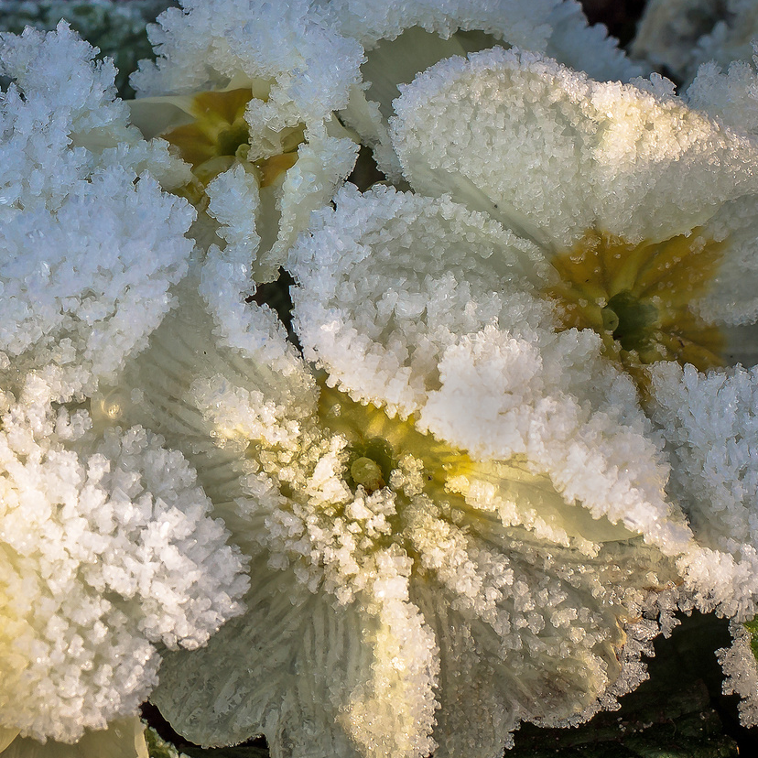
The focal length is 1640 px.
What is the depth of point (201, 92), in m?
0.091
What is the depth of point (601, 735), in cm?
9.2
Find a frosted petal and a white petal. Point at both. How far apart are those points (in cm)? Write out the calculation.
Frosted petal: at (473, 350), depth ~ 8.0 cm
White petal: at (568, 151), depth ~ 8.4 cm
Gap in the image plane ~ 1.2 cm
Depth gap = 8.4 - 8.0 = 0.4 cm
Total distance = sqrt(gap in the image plane**2 + depth gap**2) = sqrt(1.2**2 + 0.4**2) = 1.3 cm
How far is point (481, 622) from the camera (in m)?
0.085
